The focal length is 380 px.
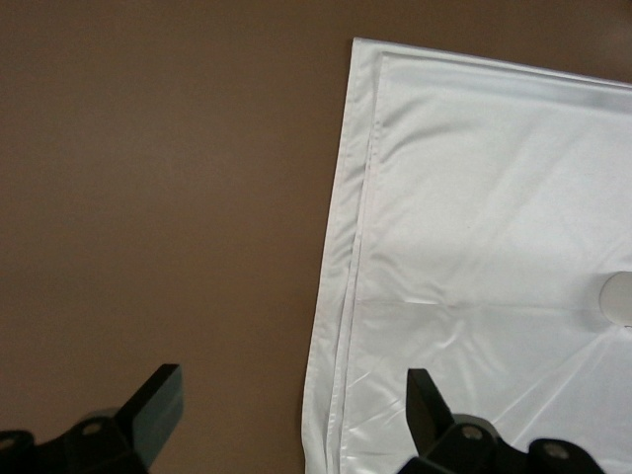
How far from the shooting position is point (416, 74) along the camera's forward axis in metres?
0.542

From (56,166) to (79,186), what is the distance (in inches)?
1.53

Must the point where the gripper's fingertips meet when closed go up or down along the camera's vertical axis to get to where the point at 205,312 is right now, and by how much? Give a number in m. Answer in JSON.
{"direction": "down", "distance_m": 0.042}

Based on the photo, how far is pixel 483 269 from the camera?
1.919 ft

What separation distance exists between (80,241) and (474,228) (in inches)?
22.45

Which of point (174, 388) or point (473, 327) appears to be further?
point (473, 327)

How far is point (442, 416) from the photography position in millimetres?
115

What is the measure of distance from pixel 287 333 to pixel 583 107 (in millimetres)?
558

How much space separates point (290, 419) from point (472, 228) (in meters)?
0.402

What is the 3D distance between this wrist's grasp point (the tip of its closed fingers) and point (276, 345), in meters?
0.421

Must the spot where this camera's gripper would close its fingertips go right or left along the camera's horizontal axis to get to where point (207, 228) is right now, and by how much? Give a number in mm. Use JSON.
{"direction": "left", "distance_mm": 148}

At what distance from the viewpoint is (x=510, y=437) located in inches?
24.51

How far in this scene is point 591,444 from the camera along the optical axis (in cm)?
63.7

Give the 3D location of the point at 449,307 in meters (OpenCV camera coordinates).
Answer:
(0.201, 0.102, 0.587)

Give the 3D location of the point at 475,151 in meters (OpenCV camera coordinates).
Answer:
(0.231, -0.133, 0.563)

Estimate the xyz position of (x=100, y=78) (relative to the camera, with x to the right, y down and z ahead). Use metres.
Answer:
(-0.294, -0.219, 0.510)

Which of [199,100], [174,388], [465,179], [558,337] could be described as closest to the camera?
[174,388]

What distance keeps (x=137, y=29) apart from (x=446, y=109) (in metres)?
0.440

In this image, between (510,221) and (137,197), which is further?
(510,221)

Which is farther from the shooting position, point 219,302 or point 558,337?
point 558,337

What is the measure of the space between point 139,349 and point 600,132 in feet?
2.497

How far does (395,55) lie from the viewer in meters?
0.536

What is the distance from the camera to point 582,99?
0.568 meters

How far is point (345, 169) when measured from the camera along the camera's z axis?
0.550 meters

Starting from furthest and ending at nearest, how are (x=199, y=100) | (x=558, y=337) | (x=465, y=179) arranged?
1. (x=558, y=337)
2. (x=465, y=179)
3. (x=199, y=100)

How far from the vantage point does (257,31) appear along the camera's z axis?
0.522 meters

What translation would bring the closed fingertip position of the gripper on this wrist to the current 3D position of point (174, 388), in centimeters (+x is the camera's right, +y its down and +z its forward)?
(-4.5, -0.6, -1.9)
